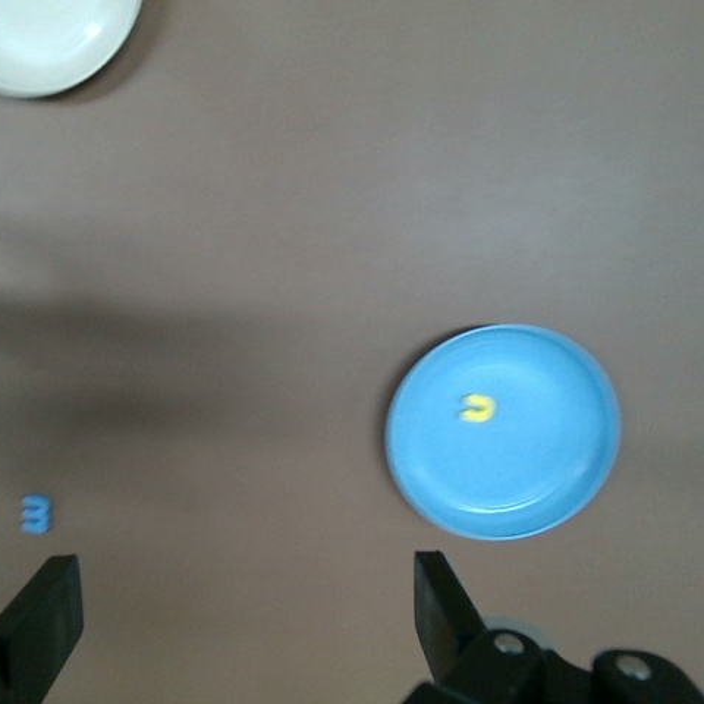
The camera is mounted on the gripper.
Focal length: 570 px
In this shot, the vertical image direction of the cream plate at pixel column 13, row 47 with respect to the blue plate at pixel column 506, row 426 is up.
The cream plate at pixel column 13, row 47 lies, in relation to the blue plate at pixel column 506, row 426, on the left side of it in the image.
